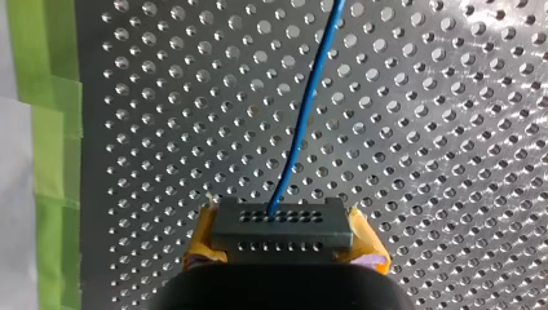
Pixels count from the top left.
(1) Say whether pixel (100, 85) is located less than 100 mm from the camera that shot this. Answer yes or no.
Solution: No
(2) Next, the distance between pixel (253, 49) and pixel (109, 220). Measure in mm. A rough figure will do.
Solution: Around 197 mm.
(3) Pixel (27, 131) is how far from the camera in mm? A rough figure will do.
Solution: Its depth is about 315 mm.
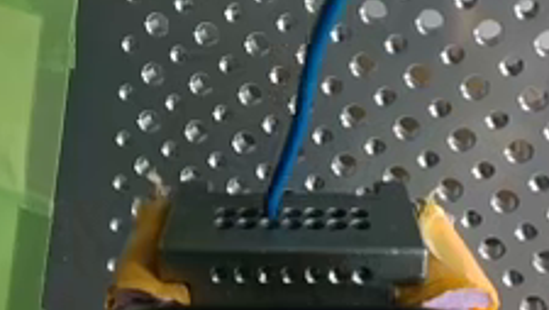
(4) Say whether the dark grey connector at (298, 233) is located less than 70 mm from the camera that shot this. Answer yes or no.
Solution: No
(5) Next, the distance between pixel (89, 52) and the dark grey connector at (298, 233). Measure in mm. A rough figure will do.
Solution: Around 198 mm.
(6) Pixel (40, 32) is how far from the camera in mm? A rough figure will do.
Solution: Its depth is about 291 mm.
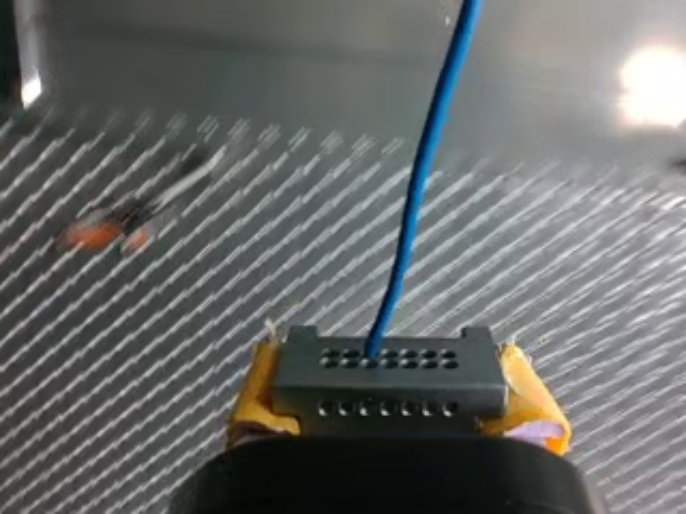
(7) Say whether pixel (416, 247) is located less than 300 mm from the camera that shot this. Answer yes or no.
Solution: No
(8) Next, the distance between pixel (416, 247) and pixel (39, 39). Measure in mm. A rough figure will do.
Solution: Around 270 mm.
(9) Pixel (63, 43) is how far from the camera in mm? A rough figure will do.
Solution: Its depth is about 414 mm.
